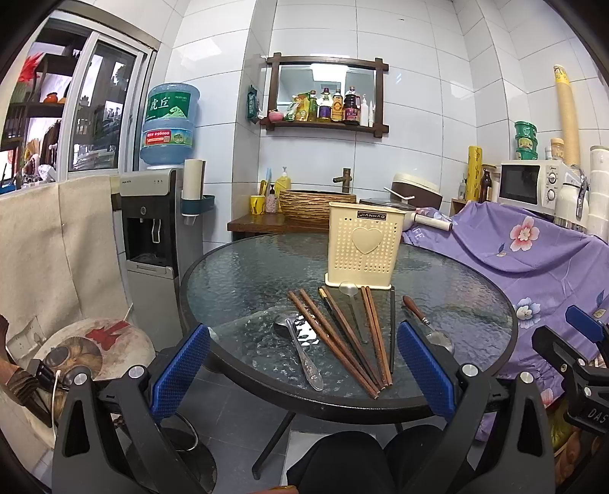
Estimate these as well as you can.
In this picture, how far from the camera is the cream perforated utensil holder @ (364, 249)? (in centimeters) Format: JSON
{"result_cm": 42.3}
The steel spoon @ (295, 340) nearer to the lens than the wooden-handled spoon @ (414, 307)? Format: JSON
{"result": true}
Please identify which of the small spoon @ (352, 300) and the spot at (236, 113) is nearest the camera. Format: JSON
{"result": "small spoon @ (352, 300)"}
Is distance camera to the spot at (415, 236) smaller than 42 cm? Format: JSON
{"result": false}
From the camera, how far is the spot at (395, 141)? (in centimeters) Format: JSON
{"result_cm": 126.1}
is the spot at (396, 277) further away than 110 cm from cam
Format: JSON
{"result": false}
